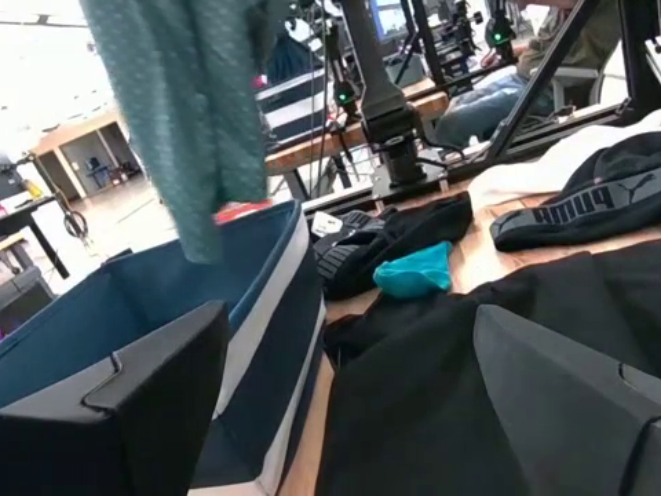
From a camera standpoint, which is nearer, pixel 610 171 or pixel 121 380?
pixel 121 380

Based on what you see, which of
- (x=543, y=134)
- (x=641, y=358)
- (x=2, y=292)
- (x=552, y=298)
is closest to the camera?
(x=641, y=358)

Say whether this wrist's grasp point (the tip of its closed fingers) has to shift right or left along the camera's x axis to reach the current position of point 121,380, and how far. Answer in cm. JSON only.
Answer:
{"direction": "left", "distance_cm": 3.8}

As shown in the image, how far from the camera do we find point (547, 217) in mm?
480

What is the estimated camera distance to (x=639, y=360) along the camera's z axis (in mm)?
211

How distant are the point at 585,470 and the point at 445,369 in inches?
8.80

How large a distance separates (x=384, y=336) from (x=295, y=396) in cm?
8.5

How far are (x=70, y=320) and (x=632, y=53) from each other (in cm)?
79.7

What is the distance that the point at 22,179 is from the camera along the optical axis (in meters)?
3.613

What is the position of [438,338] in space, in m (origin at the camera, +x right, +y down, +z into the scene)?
(0.074, 0.062, 0.308)

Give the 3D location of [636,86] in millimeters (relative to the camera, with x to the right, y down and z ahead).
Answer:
(448, -237, 657)

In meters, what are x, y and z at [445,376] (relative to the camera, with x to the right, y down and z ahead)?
(0.073, 0.082, 0.283)

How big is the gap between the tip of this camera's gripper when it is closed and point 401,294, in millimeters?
315

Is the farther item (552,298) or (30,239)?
(30,239)

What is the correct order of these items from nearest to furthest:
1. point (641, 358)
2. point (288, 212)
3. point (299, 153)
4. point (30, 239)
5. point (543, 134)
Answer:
point (641, 358), point (288, 212), point (543, 134), point (299, 153), point (30, 239)

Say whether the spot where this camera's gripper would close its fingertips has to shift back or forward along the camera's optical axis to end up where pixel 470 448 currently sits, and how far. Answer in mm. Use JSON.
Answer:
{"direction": "forward", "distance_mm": 122}

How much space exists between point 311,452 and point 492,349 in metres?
0.276

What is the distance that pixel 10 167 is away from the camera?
3.522 meters

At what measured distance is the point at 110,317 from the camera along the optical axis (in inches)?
19.04

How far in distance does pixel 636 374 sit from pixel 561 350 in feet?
0.038

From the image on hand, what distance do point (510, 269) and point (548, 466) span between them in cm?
39.7

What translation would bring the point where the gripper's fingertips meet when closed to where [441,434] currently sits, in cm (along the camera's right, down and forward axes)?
(5.4, 8.4, 13.9)

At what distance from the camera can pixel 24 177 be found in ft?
11.949

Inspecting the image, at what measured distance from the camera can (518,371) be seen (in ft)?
0.290

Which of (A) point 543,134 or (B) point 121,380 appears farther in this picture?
(A) point 543,134

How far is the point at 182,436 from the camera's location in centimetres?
7.4

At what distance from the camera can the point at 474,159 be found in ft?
2.443
